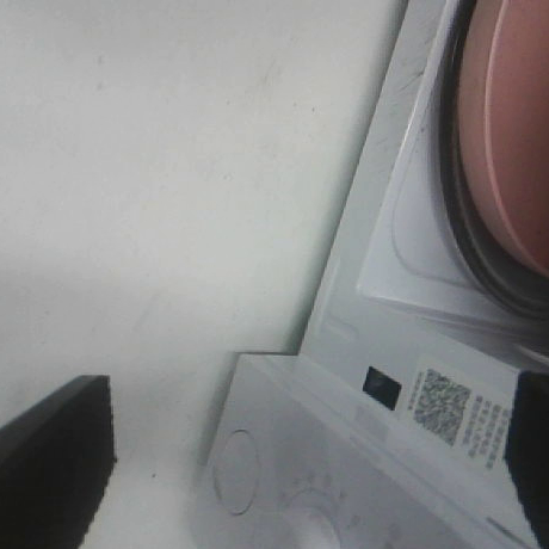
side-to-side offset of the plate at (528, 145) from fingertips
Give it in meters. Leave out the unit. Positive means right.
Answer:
+0.115
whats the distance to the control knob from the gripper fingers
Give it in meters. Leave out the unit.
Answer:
0.116
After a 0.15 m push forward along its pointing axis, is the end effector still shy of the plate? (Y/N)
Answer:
Y.
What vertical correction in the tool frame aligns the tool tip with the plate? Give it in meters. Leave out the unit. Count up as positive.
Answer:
+0.019
